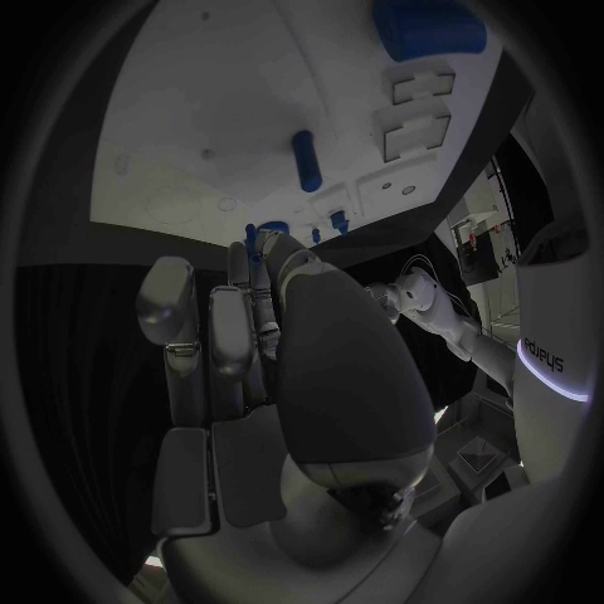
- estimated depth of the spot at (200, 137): 8.2 cm.
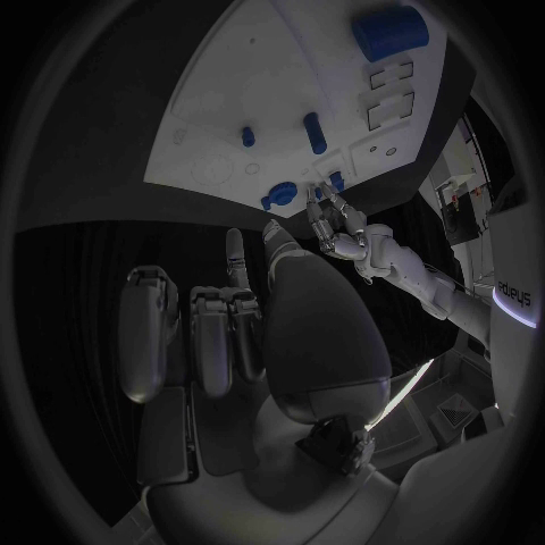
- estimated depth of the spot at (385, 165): 24.3 cm.
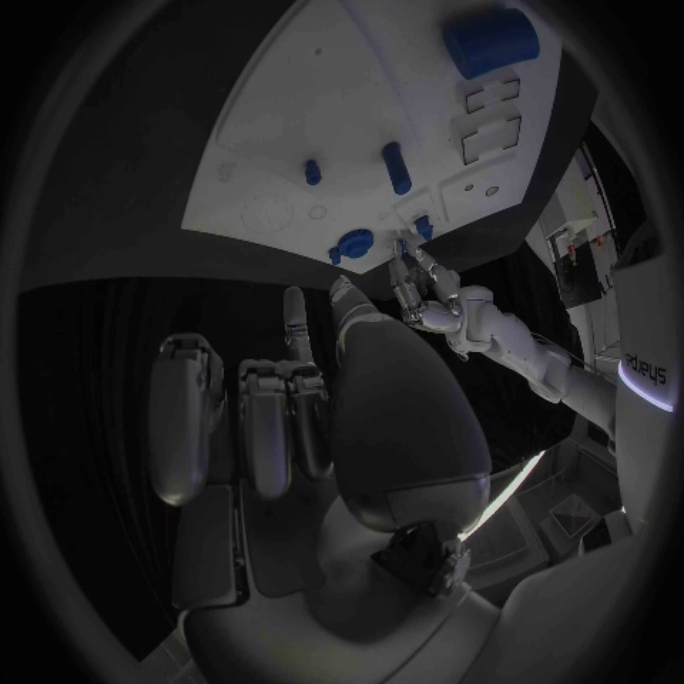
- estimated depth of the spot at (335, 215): 23.4 cm.
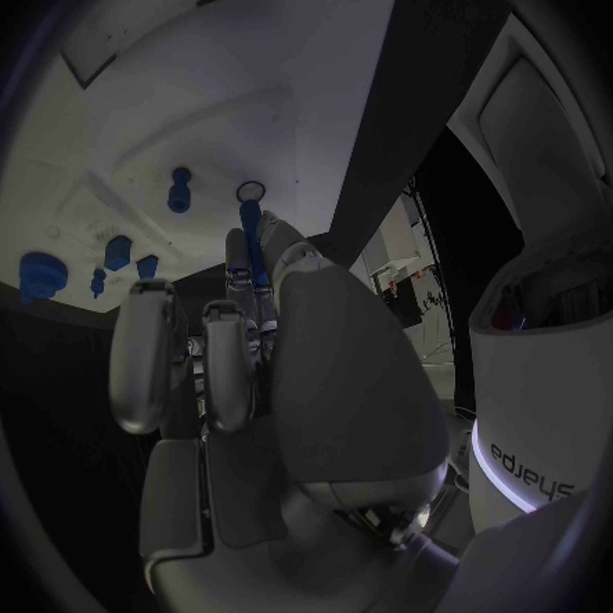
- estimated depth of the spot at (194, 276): 22.6 cm.
